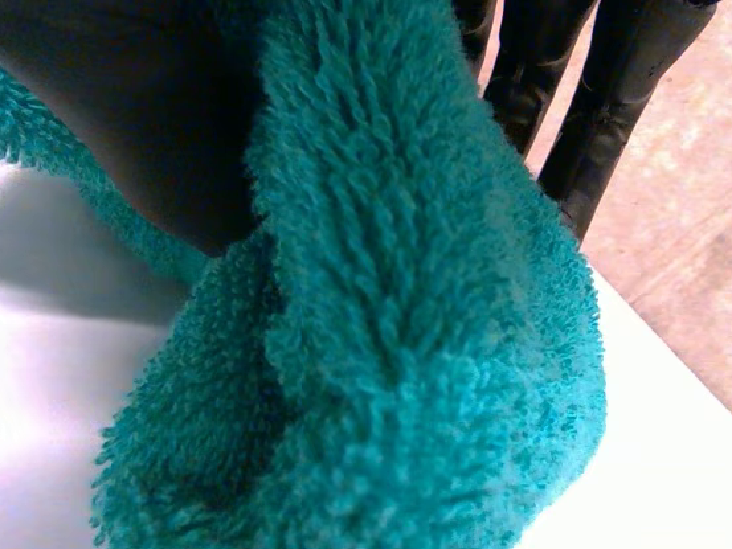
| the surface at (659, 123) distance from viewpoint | 593 mm. |
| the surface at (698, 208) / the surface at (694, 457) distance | 335 mm. |
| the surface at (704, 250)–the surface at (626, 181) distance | 120 mm. |
